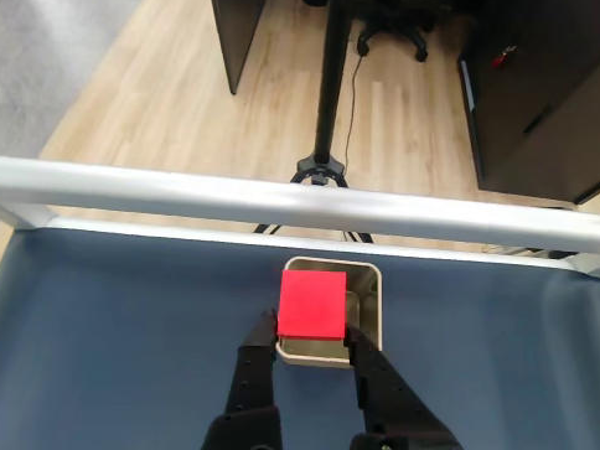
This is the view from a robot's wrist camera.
I'm trying to tell which is farther from the camera, the spot at pixel x=184, y=112 or the red cube @ x=311, y=304.
The spot at pixel x=184, y=112
I'm trying to tell which is farther from the camera, the silver rail @ x=306, y=200 or the spot at pixel x=128, y=17.
The spot at pixel x=128, y=17
I'm trying to tell which is farther from the camera, the spot at pixel x=305, y=317 or the spot at pixel x=305, y=87.
The spot at pixel x=305, y=87
I'm trying to tell which is farther from the camera, the tripod stand @ x=329, y=104 or the spot at pixel x=79, y=62.
The spot at pixel x=79, y=62
I'm trying to tell which is farther from the camera, the spot at pixel x=175, y=112 or the spot at pixel x=55, y=227.
The spot at pixel x=175, y=112
Any idea how far the red cube @ x=311, y=304 is from the silver rail @ x=306, y=200?
4.5 inches
Distance, the spot at pixel x=79, y=62 to the tripod stand @ x=329, y=104?
62.7 inches
